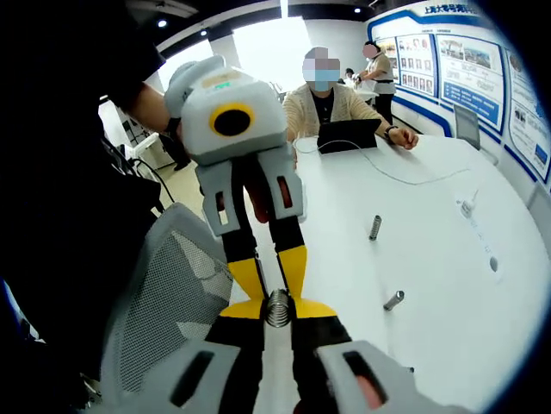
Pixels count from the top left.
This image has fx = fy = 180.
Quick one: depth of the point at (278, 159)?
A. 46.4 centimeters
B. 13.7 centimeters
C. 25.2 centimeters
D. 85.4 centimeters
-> B
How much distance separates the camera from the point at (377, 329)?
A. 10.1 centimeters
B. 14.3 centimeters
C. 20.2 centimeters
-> C
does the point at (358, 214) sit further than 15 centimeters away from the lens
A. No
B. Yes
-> B
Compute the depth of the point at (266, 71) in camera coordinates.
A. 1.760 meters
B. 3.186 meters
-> B
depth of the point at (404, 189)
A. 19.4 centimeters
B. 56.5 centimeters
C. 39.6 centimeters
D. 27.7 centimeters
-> C
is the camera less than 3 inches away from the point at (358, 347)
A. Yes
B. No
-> A
